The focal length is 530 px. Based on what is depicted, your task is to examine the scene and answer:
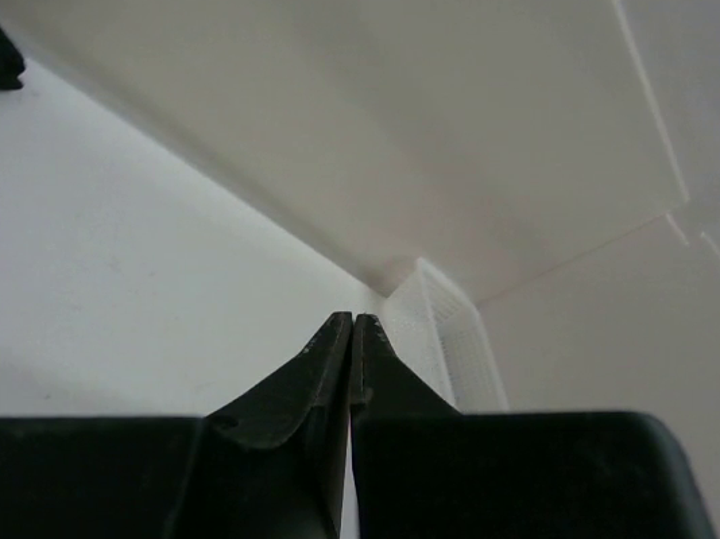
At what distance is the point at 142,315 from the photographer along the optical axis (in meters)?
0.523

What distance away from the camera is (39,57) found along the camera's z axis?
579 millimetres

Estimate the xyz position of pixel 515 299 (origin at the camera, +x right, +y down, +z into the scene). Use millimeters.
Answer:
(319, 62, 1069)

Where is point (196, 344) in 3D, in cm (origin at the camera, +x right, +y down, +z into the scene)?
(-17.4, 8.0, 56.2)

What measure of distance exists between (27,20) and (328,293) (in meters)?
0.512

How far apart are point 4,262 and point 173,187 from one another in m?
0.243

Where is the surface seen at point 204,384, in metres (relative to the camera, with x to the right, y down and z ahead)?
(-0.161, 0.119, 0.546)

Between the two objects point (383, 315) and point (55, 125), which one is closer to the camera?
point (55, 125)

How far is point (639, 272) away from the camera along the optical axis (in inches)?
36.48

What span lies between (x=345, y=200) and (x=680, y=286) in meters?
0.583

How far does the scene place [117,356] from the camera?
0.479 meters

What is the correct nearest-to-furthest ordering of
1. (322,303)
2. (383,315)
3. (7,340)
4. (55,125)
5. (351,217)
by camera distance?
(7,340) → (55,125) → (322,303) → (351,217) → (383,315)

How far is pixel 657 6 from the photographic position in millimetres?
644

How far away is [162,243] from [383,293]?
1.594 feet

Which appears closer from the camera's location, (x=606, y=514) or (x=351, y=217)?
(x=606, y=514)

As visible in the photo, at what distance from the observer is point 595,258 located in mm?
994

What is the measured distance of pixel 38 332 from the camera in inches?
16.96

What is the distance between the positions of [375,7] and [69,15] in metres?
0.336

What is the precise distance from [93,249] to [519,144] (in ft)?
1.933

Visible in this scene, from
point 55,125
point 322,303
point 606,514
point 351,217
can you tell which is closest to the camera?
point 606,514

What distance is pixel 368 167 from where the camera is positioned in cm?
78.7

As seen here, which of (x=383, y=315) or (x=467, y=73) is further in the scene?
(x=383, y=315)

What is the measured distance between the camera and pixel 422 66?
662 millimetres
